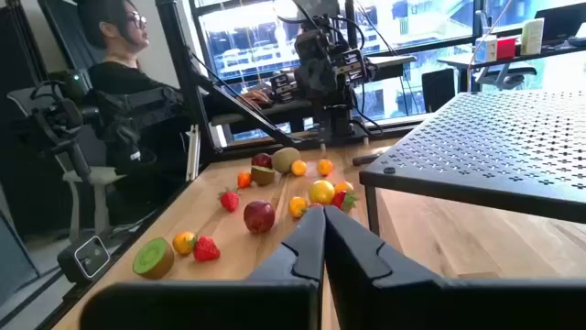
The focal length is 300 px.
**Question:** Quick check: does the fruit at column 259, row 212 need to move right to match the stationary gripper's horizontal position?
**Answer:** Yes

**Question:** For avoiding the red strawberry at column 206, row 251, which lateral direction is correct for the gripper?
**Answer:** Right

**Question:** Should the gripper move down or up in the image to line up with the red strawberry at column 206, row 251?
**Answer:** Down

**Question:** Would the fingertips go beyond being level with the fruit at column 259, row 212 if the gripper moved 100 mm the way it points?
**Answer:** No

